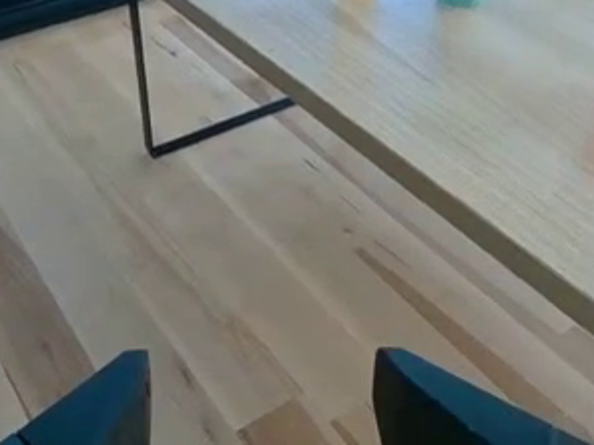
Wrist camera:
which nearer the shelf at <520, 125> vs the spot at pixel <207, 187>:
The shelf at <520, 125>.
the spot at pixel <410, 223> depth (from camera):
45.2 cm.
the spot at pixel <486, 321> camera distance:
39.5 cm.
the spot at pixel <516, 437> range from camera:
7.5 cm.
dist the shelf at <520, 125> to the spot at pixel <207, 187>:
24.2 cm.
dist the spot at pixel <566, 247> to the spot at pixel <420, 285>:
18.5 cm.
